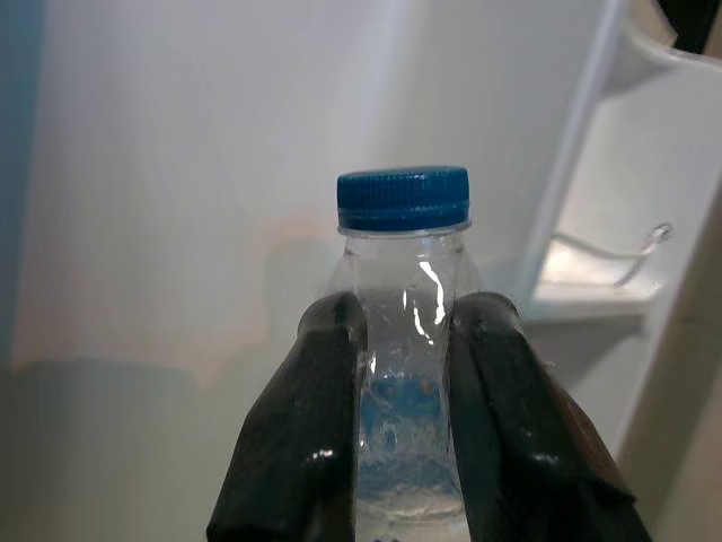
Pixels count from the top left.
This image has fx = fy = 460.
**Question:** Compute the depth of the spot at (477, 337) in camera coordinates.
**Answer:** 78 mm

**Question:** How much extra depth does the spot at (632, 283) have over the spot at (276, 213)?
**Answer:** 95 mm

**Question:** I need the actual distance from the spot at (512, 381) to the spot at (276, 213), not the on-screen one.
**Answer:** 86 mm

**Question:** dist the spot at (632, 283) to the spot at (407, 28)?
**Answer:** 169 mm

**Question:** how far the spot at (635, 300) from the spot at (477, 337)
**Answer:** 187 mm

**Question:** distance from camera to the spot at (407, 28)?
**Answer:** 138 mm

